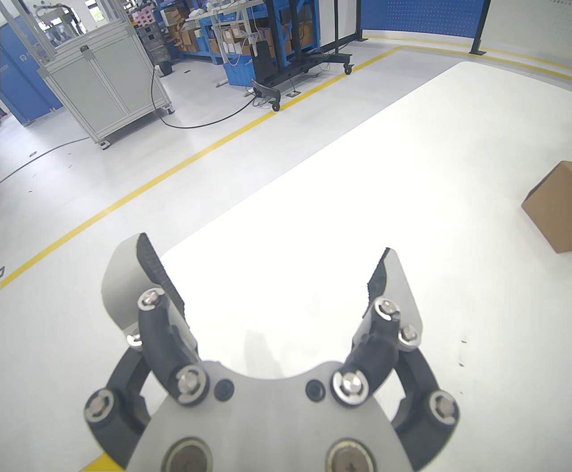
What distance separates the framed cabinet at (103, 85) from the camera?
77.0in

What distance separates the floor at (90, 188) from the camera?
69.3in

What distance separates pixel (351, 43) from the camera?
113.0in

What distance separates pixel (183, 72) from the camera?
144.9in

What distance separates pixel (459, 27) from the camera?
78.3in

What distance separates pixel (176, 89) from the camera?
121.0in

